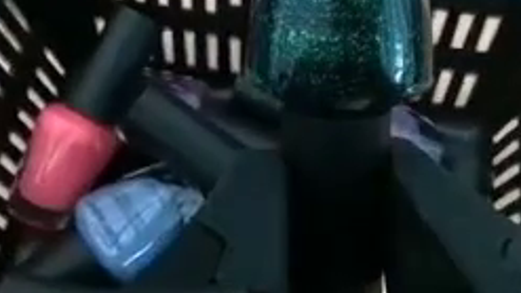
Query: the red nail polish bottle, width
Result: About 2 centimeters.
Query: Need the red nail polish bottle's length.
Result: About 6 centimeters.
Query: Give the depth of the red nail polish bottle relative to the camera.
Result: About 17 centimeters.
